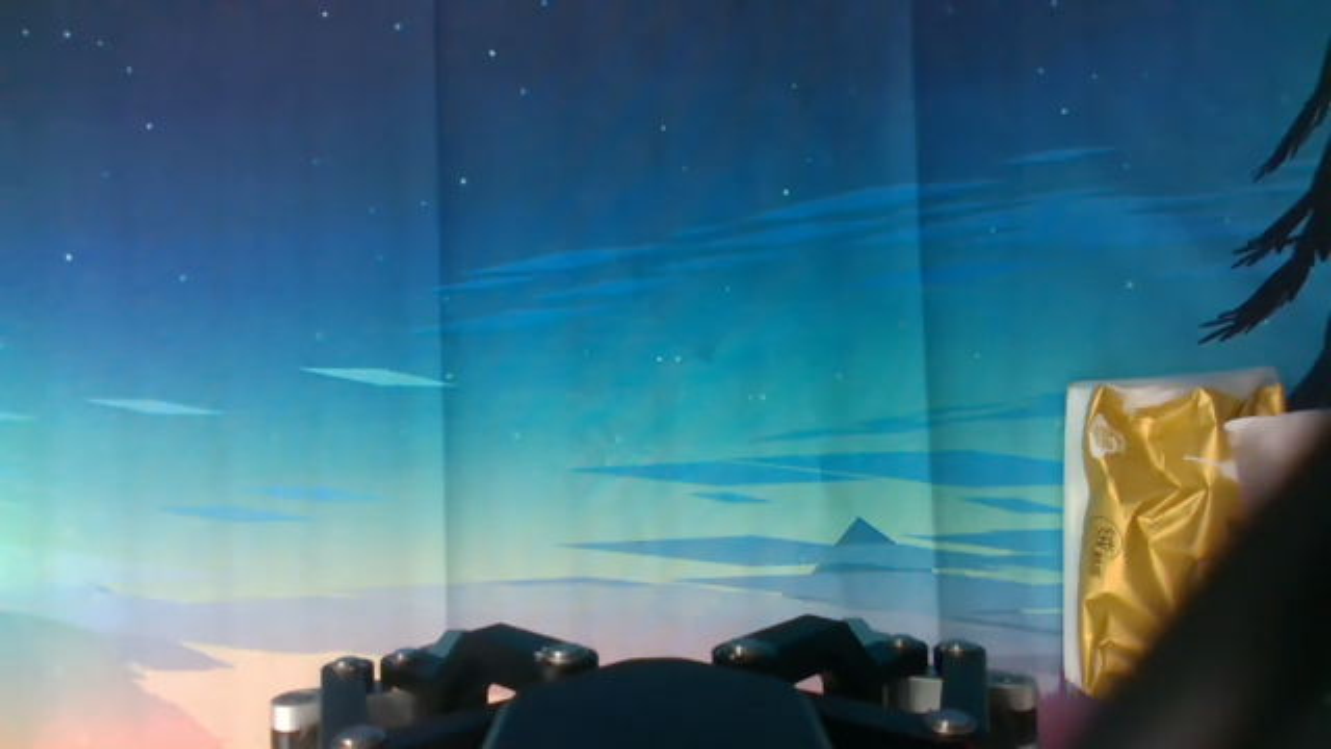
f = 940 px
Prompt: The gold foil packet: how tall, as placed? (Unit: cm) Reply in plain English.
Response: In this pose, the height of the gold foil packet is 6.2 centimetres.

